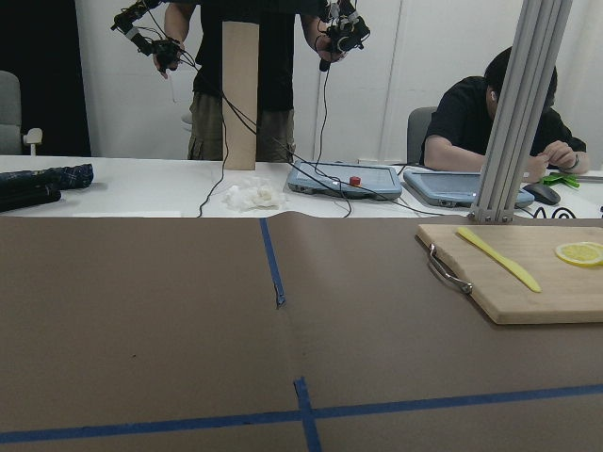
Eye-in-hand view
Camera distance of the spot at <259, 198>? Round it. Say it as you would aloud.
one hundred two centimetres
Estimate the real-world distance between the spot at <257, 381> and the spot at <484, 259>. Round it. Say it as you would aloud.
thirty-six centimetres
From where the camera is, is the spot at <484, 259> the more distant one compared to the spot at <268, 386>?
yep
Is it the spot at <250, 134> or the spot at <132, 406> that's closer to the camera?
the spot at <132, 406>
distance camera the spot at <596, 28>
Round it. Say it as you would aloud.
two hundred twenty-nine centimetres
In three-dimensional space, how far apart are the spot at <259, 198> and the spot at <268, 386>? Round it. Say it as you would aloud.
sixty-eight centimetres
